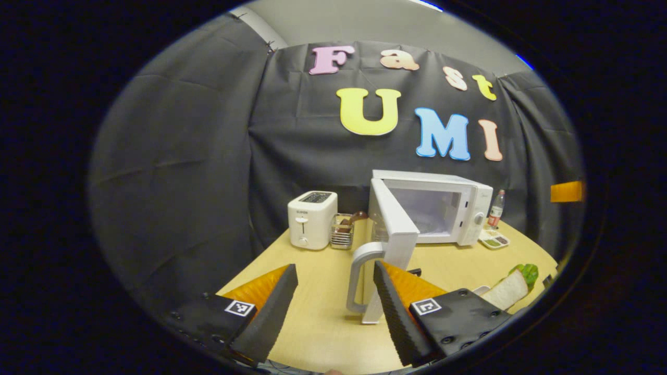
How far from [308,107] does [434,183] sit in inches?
29.49

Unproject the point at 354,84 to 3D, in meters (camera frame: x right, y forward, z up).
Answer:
(0.114, 0.756, 0.684)

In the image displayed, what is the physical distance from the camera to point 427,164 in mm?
793

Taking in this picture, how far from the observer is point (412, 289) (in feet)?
0.281

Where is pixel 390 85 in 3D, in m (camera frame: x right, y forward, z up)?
(0.323, 0.732, 0.681)

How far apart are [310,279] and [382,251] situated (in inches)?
12.09

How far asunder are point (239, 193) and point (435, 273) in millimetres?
915

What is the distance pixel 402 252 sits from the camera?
0.503 feet

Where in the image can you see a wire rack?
(343, 237)

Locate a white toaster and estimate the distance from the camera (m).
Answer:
(312,218), 0.502 m

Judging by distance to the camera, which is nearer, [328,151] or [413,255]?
[413,255]

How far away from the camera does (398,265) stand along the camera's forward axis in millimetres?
157

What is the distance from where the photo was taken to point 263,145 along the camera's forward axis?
831 millimetres

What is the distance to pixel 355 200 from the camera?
0.850 m

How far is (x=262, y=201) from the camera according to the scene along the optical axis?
0.912 m

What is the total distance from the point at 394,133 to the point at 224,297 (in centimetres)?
91.3

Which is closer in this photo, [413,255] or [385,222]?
[385,222]

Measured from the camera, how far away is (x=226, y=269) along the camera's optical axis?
623 millimetres

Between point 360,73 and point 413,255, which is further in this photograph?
point 360,73
